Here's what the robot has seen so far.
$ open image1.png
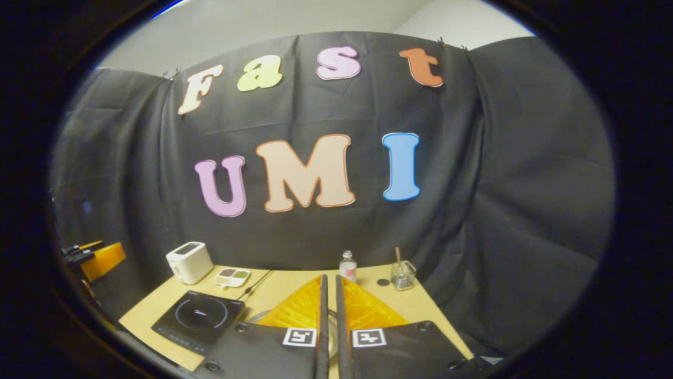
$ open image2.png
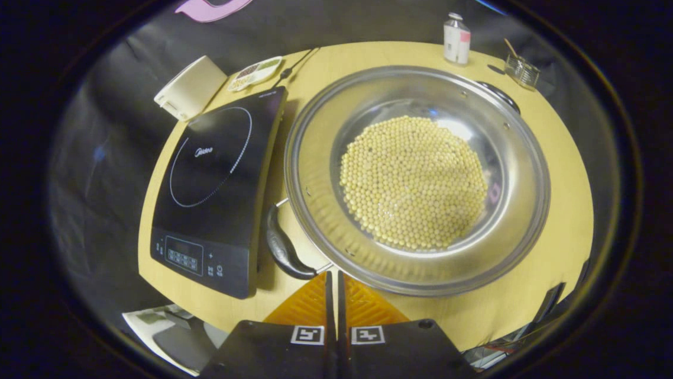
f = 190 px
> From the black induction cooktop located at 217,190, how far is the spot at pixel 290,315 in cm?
Approx. 21cm
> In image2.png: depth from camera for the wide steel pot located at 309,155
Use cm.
Approx. 20cm
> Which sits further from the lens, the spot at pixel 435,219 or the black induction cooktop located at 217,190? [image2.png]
The black induction cooktop located at 217,190
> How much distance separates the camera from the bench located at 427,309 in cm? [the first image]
Approx. 46cm
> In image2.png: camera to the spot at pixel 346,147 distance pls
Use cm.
Approx. 25cm
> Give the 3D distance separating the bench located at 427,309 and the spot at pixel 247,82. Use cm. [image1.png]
Approx. 128cm
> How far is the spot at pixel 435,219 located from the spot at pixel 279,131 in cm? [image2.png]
Approx. 28cm
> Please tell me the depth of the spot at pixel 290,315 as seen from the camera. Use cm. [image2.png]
Approx. 8cm
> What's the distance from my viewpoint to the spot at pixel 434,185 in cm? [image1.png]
Approx. 79cm
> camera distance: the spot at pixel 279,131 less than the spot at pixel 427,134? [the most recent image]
No
